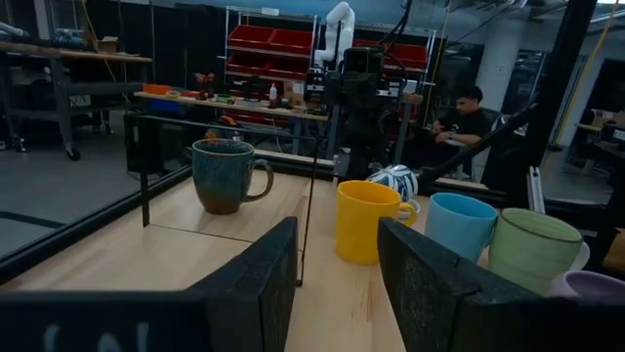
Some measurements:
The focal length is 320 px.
1. Where does the dark mottled mug sit, left or right, with respect to the gripper? Return JSON.
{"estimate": "left"}
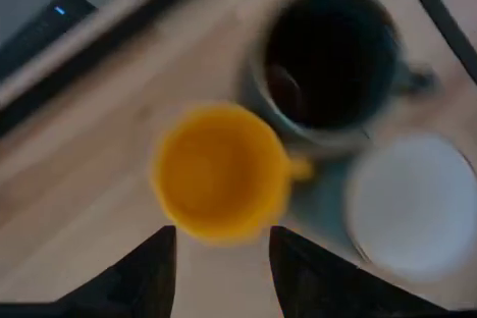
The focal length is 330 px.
2. Where does the dark mottled mug sit, left or right, with respect to the gripper? Return JSON.
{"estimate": "right"}
